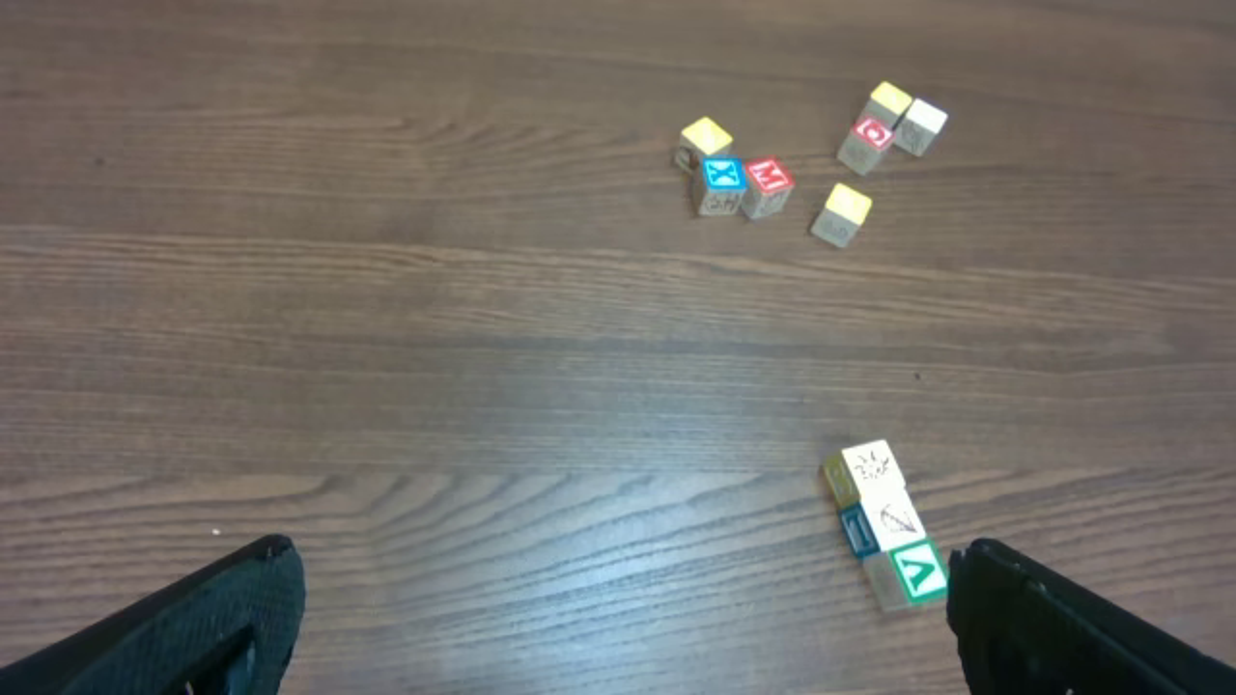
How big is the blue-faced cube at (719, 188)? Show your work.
Actual span ≈ 4.1 cm
Edge pixels: (719, 159), (719, 215)
Apparent span = 215 − 159 = 56 px
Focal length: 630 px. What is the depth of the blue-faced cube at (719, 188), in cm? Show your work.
Distance from the camera = focal length × actual span ÷ apparent span = 630 × 4.1 ÷ 56 = 46.1 cm
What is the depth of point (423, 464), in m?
0.36
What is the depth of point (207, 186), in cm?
42.7
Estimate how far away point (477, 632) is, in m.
0.32
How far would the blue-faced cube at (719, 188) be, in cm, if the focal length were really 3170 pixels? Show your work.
Distance from the camera = focal length × actual span ÷ apparent span = 3170 × 4.1 ÷ 56 = 232.1 cm
